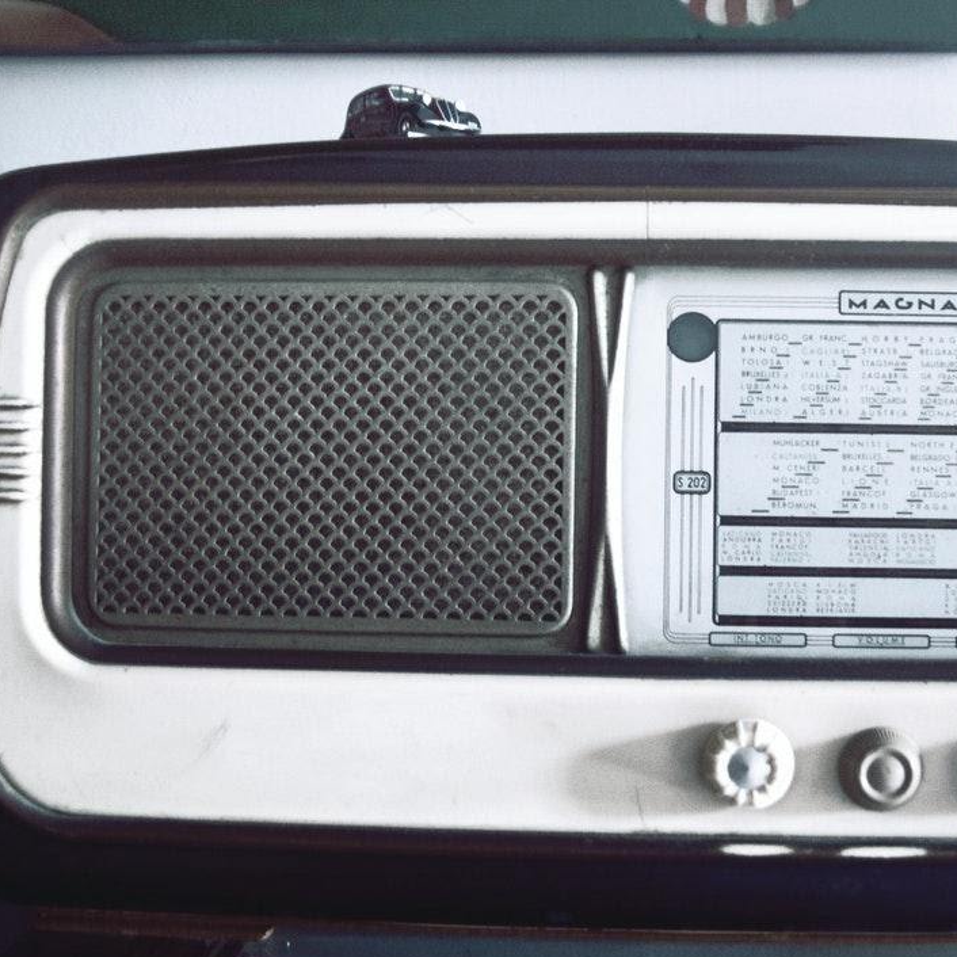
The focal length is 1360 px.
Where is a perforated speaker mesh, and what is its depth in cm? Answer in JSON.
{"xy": [331, 456], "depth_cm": 48.2}
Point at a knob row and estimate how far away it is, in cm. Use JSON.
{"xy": [900, 767], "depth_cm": 45.8}
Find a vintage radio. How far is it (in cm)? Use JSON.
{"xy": [667, 533], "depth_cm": 48.5}
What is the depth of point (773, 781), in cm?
45.9
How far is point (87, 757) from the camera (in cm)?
47.5
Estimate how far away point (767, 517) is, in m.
0.483
